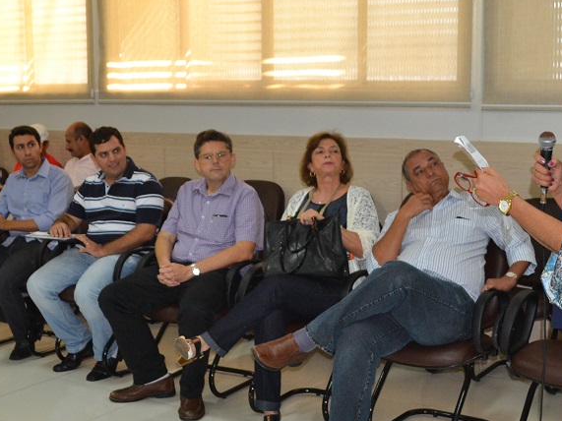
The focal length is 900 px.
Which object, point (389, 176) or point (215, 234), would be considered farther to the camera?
point (389, 176)

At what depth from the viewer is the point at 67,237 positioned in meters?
5.00

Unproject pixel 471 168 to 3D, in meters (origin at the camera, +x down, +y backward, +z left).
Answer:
(-0.24, -5.11, -1.10)

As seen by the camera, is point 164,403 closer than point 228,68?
Yes

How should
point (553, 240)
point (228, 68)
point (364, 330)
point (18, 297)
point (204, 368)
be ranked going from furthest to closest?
1. point (228, 68)
2. point (18, 297)
3. point (204, 368)
4. point (364, 330)
5. point (553, 240)

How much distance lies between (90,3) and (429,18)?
2.91 metres

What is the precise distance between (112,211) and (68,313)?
61cm

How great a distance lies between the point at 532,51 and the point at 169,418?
273 centimetres

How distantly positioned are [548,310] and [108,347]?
230 centimetres

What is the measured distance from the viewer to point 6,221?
5414mm

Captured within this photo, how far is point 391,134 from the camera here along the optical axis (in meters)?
5.44

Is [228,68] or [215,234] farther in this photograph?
[228,68]

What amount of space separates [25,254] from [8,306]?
31 centimetres

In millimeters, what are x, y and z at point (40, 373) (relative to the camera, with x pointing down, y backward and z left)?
(894, -4984, 1316)

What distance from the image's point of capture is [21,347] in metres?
5.22

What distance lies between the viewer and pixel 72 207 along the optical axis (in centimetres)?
524

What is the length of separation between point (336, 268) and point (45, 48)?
415 cm

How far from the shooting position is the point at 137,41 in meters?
6.65

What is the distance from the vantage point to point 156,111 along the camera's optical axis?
6.59m

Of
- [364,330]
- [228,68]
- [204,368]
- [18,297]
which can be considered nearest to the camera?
[364,330]

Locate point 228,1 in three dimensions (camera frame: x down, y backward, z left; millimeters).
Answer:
(-1420, -6114, 352)

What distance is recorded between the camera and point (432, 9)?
5.21 meters

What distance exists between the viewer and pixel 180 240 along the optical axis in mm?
4676
